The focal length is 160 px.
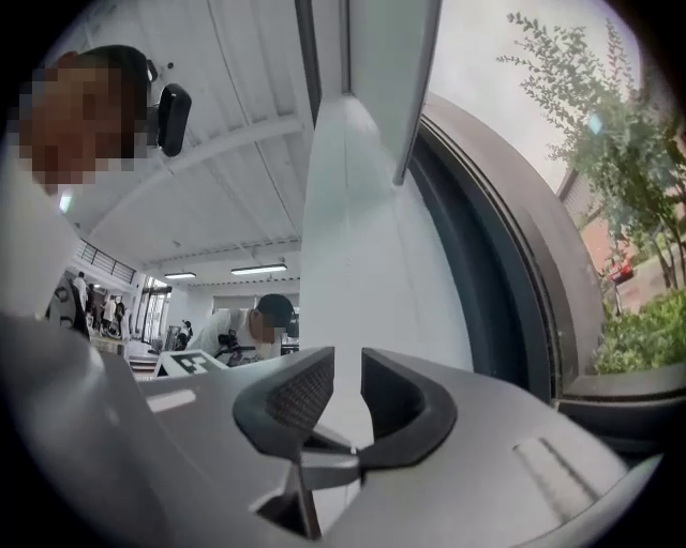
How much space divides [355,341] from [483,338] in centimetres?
16.6

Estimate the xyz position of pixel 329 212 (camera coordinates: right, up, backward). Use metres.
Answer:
(-0.027, 0.104, -0.272)

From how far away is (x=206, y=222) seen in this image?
197.4 cm

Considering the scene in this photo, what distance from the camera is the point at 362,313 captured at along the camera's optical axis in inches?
8.09

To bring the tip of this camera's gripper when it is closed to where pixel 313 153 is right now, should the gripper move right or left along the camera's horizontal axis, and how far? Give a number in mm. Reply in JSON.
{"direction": "left", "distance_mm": 74}

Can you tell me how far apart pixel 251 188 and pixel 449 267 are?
2123 mm

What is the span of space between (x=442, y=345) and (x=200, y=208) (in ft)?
9.22

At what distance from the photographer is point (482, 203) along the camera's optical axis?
182mm

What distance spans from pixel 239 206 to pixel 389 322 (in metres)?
2.38

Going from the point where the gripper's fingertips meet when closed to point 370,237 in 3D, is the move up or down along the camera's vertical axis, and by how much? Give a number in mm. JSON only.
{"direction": "up", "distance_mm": 108}

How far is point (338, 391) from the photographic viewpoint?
6.60 inches

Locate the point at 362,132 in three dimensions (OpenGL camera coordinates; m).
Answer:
(0.056, 0.440, -0.413)

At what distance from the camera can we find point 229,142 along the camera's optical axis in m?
0.93

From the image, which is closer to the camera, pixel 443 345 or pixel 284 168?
pixel 443 345

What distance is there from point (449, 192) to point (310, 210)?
251 millimetres

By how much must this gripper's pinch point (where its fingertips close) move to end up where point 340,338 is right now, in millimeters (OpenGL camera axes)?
(1, -32, -87)

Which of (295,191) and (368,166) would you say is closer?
(368,166)

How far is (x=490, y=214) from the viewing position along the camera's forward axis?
173 millimetres

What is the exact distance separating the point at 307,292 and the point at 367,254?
0.10 metres

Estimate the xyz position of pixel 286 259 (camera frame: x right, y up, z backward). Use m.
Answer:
(-1.196, 0.245, -3.189)

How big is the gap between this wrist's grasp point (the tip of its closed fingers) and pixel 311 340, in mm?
99

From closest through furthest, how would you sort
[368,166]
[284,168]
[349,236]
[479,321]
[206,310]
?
[479,321], [349,236], [368,166], [284,168], [206,310]

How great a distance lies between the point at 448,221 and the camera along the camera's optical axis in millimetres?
226

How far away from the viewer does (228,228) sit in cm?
217.9

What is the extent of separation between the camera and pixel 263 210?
1.97 m

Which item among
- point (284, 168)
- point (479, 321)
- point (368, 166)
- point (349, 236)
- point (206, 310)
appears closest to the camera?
point (479, 321)
